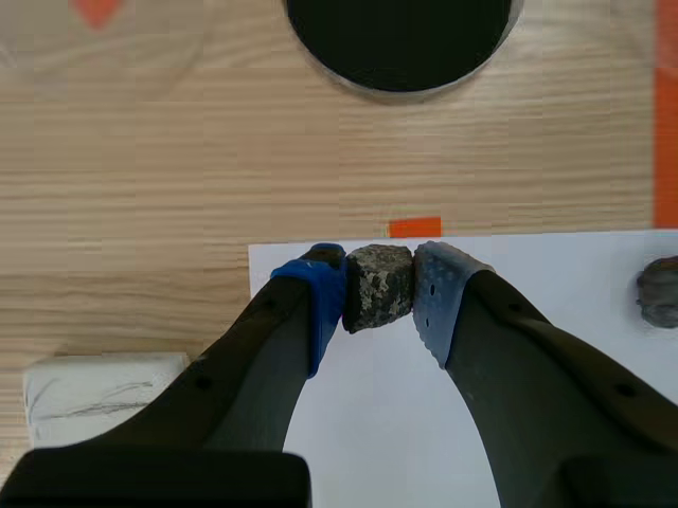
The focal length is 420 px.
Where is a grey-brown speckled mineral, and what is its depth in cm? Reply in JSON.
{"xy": [378, 287], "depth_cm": 13.8}
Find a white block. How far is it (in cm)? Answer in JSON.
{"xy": [101, 393], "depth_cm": 15.4}
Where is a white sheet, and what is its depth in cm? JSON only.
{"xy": [551, 287], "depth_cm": 16.0}
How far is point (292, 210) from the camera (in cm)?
16.1
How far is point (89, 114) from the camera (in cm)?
16.0
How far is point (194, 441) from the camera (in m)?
0.064
